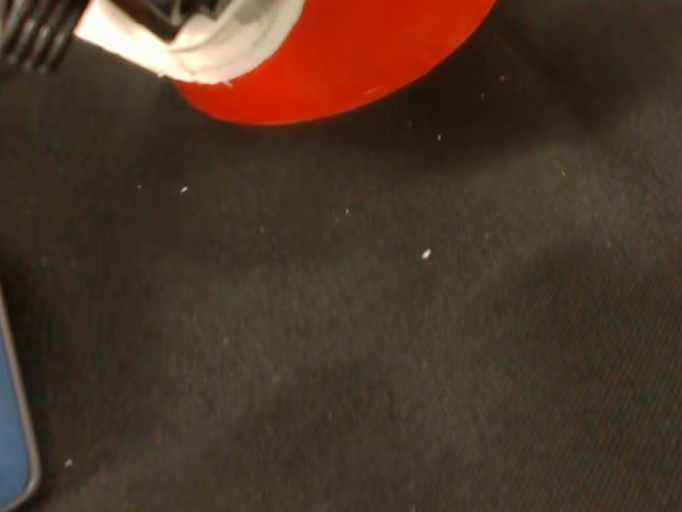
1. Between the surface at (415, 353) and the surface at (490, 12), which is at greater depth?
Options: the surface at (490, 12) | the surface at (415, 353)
the surface at (490, 12)
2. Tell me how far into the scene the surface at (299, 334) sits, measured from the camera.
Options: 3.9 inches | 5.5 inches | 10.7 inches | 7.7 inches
5.5 inches
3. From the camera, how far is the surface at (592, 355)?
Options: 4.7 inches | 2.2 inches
4.7 inches
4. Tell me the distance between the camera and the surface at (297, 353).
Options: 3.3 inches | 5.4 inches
5.4 inches
